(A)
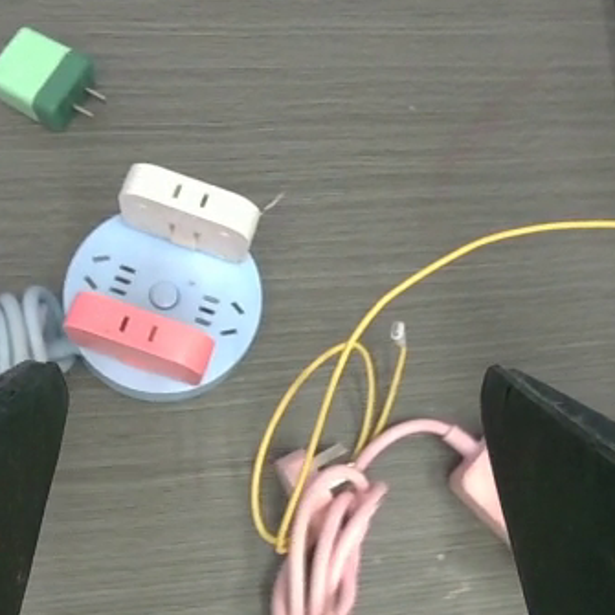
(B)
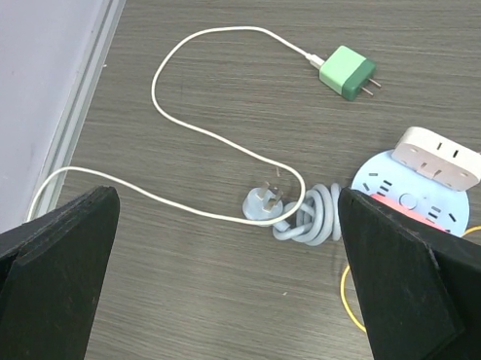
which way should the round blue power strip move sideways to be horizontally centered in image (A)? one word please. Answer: right
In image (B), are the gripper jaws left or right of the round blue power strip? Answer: left
